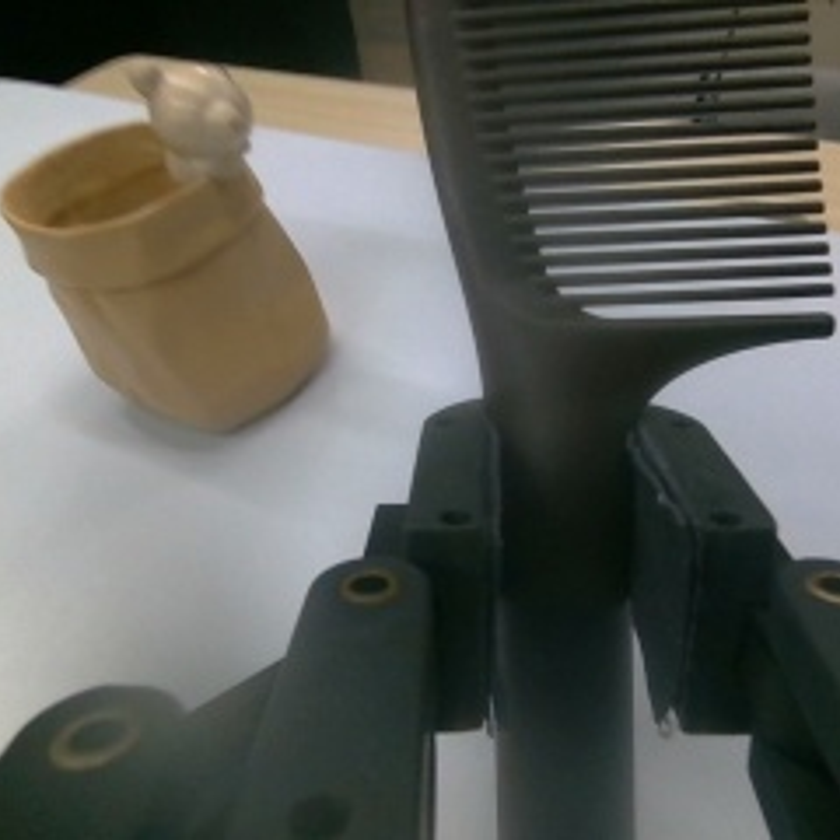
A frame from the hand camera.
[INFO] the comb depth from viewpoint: 80 millimetres
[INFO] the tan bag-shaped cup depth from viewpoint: 207 millimetres
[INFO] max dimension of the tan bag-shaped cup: 107 millimetres
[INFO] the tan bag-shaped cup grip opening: 69 millimetres
